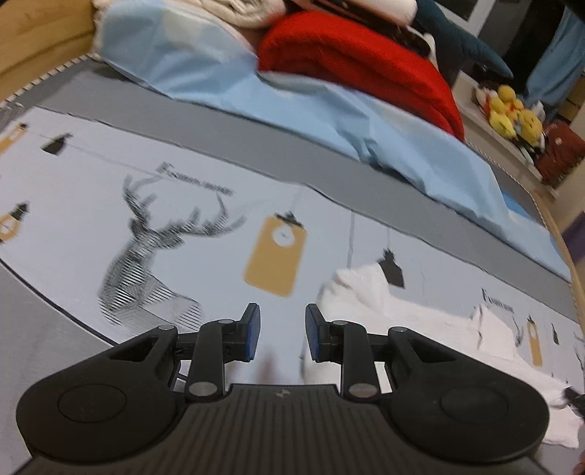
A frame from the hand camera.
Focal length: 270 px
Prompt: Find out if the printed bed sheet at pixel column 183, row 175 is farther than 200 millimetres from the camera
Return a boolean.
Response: True

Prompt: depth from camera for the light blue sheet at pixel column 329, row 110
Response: The camera is 54.9 centimetres from the light blue sheet at pixel column 329, row 110.

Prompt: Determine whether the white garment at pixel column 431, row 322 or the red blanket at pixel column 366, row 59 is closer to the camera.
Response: The white garment is closest.

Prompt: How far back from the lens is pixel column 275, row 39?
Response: Roughly 47.7 centimetres.

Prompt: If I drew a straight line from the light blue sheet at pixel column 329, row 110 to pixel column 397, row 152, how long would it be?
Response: Looks like 17.7 centimetres.

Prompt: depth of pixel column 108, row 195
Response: The depth is 31.7 centimetres.

